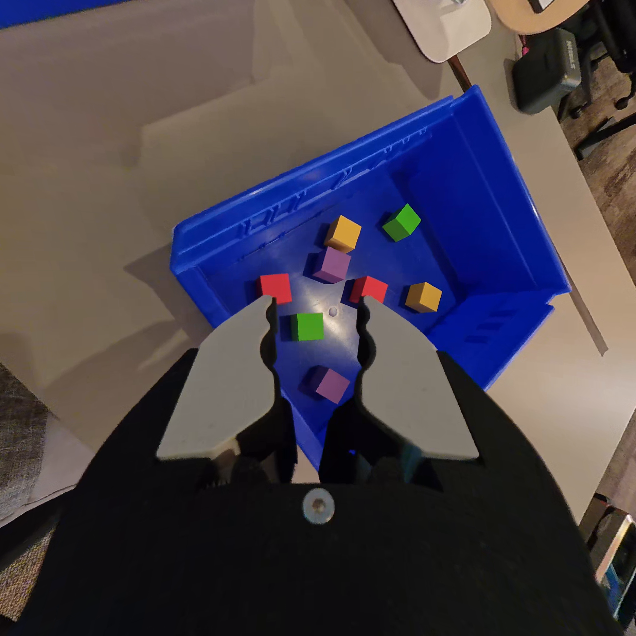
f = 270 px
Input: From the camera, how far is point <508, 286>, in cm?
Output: 31.3 centimeters
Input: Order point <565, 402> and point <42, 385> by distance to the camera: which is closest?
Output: point <42, 385>
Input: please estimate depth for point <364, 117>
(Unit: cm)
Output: 31.5 centimeters
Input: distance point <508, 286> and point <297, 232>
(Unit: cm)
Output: 24.6 centimeters
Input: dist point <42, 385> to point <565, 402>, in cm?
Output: 62.6 centimeters
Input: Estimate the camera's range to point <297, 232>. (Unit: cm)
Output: 27.6 centimeters
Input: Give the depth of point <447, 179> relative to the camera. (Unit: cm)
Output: 29.5 centimeters
